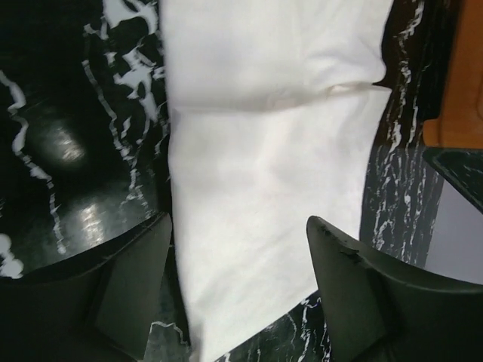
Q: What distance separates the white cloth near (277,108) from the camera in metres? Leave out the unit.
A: 0.222
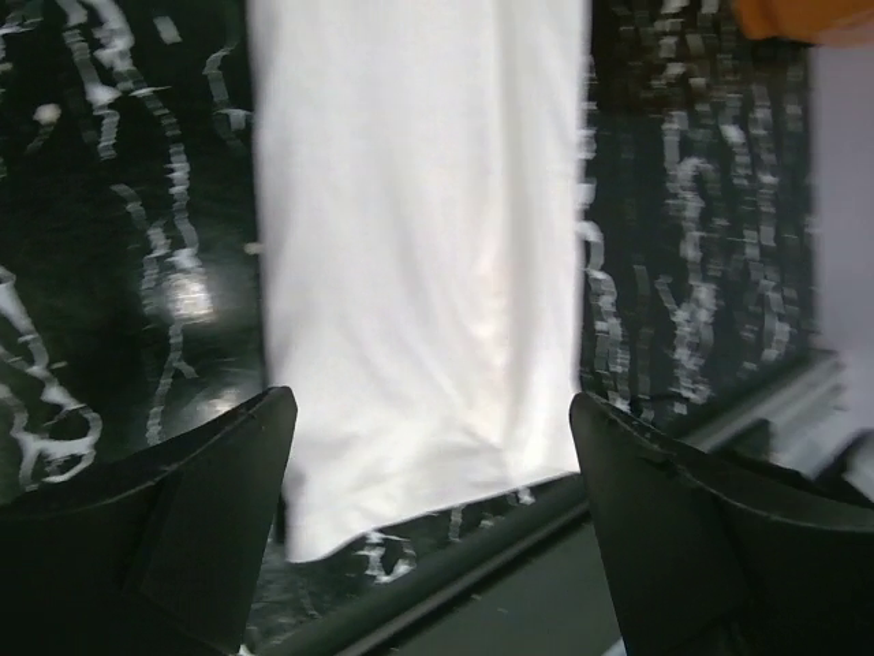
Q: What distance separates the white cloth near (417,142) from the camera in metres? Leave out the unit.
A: 0.284
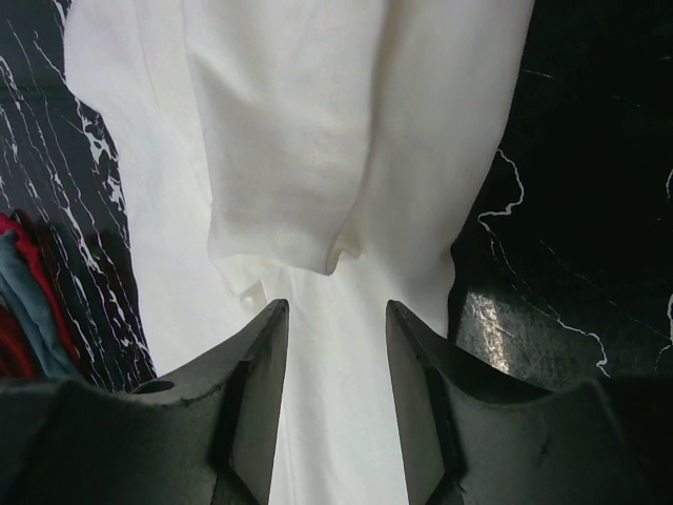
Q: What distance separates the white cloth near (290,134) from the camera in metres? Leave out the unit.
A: 0.151
